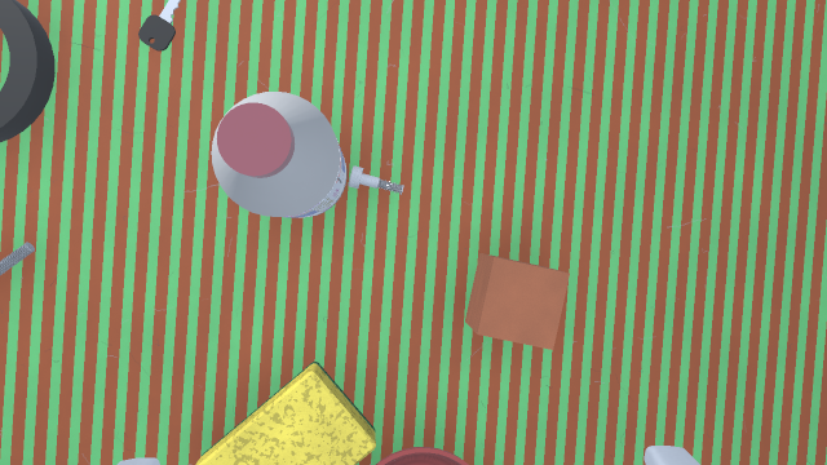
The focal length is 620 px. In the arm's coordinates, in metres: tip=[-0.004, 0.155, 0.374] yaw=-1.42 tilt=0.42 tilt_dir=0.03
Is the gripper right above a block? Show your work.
Block: at (516, 301)
Going straight down, the gripper lands at: (377, 287)
Gap right in the image ≈ 0.089 m
Gap up in the image ≈ -0.006 m
Image right, in the arm's axes = (cos(yaw), sin(yaw)) = (cos(-1.42), sin(-1.42)) = (0.150, -0.989)
Image up, in the arm's axes = (-sin(yaw), cos(yaw)) = (0.989, 0.150)
Move = gap right · image right + gap up · image up = 0.089 · (0.150, -0.989) + (-0.006) · (0.989, 0.150) = (0.007, -0.089) m
New position = tip + move = (-0.004, 0.155) + (0.007, -0.089) = (0.003, 0.066) m
Distance to move = √(0.007² + (-0.089)²) = 0.089 m
Lined up (within 0.02 m)? 0.089 ≥ 0.02, so no
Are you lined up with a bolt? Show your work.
Bolt: at (371, 181)
Going straight down, the gripper lands at: (377, 287)
Gap right in the image ≈ -0.004 m
Gap up in the image ≈ 0.076 m
Image right, in the arm's axes = (cos(yaw), sin(yaw)) = (cos(-1.42), sin(-1.42)) = (0.150, -0.989)
Image up, in the arm's axes = (-sin(yaw), cos(yaw)) = (0.989, 0.150)
Move = gap right · image right + gap up · image up = -0.004 · (0.150, -0.989) + 0.076 · (0.989, 0.150) = (0.075, 0.015) m
New position = tip + move = (-0.004, 0.155) + (0.075, 0.015) = (0.071, 0.170) m
Distance to move = √(0.075² + 0.015²) = 0.076 m
Lined up (within 0.02 m)? 0.076 ≥ 0.02, so no
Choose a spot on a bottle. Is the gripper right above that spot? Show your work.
Bottle: at (270, 150)
Going straight down, the gripper lands at: (377, 287)
Gap right in the image ≈ -0.046 m
Gap up in the image ≈ 0.079 m
Image right, in the arm's axes = (cos(yaw), sin(yaw)) = (cos(-1.42), sin(-1.42)) = (0.150, -0.989)
Image up, in the arm's axes = (-sin(yaw), cos(yaw)) = (0.989, 0.150)
Move = gap right · image right + gap up · image up = -0.046 · (0.150, -0.989) + 0.079 · (0.989, 0.150) = (0.071, 0.057) m
New position = tip + move = (-0.004, 0.155) + (0.071, 0.057) = (0.067, 0.212) m
Distance to move = √(0.071² + 0.057²) = 0.091 m
Lined up (within 0.02 m)? 0.091 ≥ 0.02, so no
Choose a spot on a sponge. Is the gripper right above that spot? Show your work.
Sponge: at (299, 428)
Going straight down, the gripper lands at: (377, 287)
Gap right in the image ≈ -0.056 m
Gap up in the image ≈ -0.091 m
Image right, in the arm's axes = (cos(yaw), sin(yaw)) = (cos(-1.42), sin(-1.42)) = (0.150, -0.989)
Image up, in the arm's axes = (-sin(yaw), cos(yaw)) = (0.989, 0.150)
Move = gap right · image right + gap up · image up = -0.056 · (0.150, -0.989) + (-0.091) · (0.989, 0.150) = (-0.098, 0.042) m
New position = tip + move = (-0.004, 0.155) + (-0.098, 0.042) = (-0.102, 0.197) m
Distance to move = √((-0.098)² + 0.042²) = 0.107 m
Lined up (within 0.02 m)? 0.107 ≥ 0.02, so no
